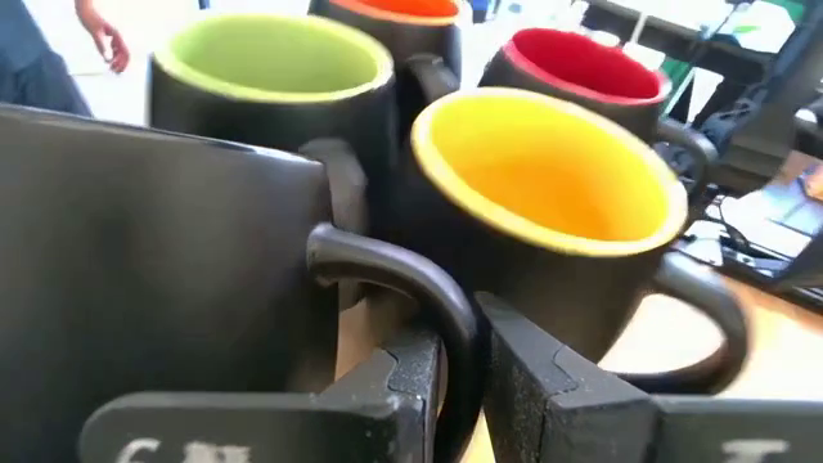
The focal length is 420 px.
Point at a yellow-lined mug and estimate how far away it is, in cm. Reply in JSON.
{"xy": [538, 198], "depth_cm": 17.4}
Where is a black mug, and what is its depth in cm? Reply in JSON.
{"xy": [553, 63], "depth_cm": 24.7}
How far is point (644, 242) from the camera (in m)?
0.114
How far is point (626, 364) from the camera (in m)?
0.397
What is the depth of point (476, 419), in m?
0.089
